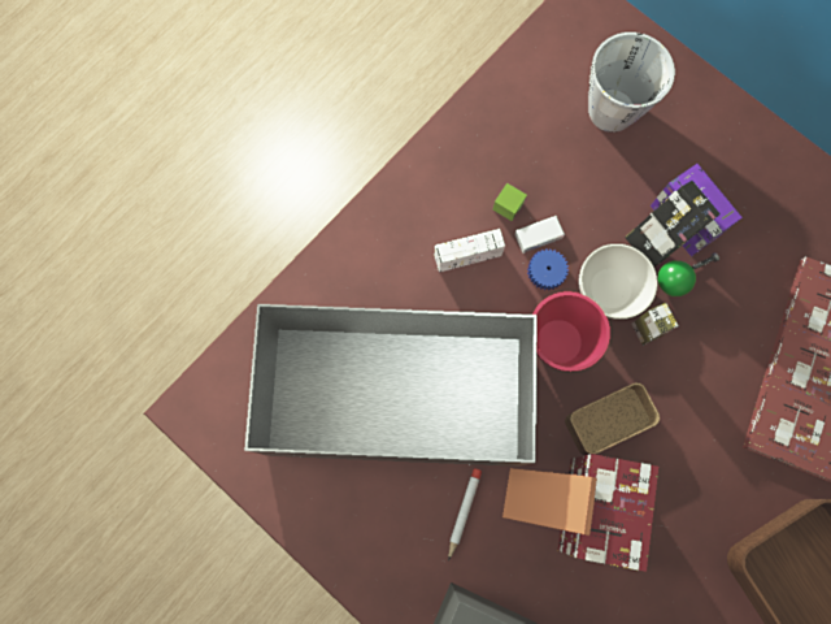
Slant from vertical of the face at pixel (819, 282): 90 deg
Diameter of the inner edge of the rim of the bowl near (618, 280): 8.5 cm
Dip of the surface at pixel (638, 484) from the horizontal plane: 0 deg
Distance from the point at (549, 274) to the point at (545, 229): 5.7 cm
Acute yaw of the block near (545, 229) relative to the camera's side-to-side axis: 21 deg
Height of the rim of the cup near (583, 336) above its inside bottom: 6.3 cm
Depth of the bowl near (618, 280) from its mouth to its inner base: 3.5 cm
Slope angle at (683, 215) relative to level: 65 deg
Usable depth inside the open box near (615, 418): 3.3 cm
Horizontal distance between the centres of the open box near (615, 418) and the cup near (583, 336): 10.7 cm
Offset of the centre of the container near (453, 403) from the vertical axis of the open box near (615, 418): 24.8 cm
